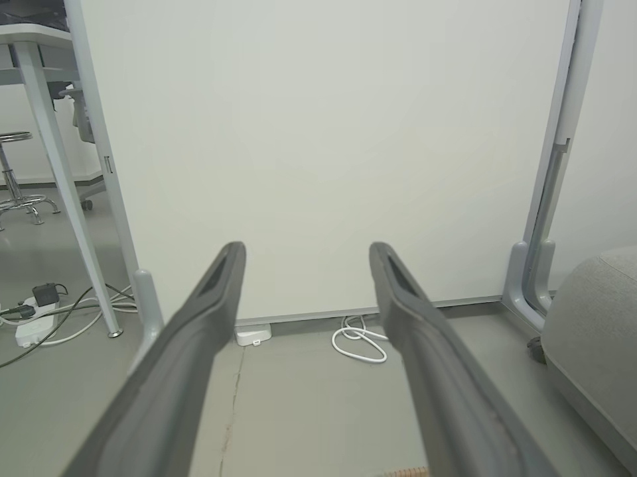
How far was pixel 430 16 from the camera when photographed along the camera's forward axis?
0.62 m

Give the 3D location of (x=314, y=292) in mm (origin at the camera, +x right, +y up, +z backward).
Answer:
(-11, -142, -855)

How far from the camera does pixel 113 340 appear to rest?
0.92 meters

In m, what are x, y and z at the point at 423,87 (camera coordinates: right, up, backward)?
(0.224, 0.324, -0.676)

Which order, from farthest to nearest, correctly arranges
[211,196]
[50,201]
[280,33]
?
1. [50,201]
2. [211,196]
3. [280,33]

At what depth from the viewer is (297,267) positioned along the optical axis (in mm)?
820

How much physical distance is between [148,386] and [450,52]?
0.79 meters

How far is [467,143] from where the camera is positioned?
0.73 m

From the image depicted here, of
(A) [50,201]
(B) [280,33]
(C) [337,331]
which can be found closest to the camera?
(B) [280,33]

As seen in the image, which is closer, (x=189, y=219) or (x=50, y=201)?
(x=189, y=219)

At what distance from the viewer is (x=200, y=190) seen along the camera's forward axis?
0.72 meters

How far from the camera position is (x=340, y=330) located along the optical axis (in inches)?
36.08

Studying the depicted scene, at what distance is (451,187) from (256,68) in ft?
1.69

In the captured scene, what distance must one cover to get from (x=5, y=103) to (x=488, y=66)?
3.71m

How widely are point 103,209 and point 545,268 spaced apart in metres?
2.40

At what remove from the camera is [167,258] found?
2.543 feet

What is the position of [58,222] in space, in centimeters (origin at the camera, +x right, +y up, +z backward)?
(-161.5, 10.0, -195.6)

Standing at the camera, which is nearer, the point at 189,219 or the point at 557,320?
the point at 557,320

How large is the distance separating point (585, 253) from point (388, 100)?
2.367ft

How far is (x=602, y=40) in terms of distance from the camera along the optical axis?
664mm

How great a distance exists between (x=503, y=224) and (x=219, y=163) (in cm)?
71.7

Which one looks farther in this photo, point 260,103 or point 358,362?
point 358,362

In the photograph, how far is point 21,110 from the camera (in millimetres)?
2650
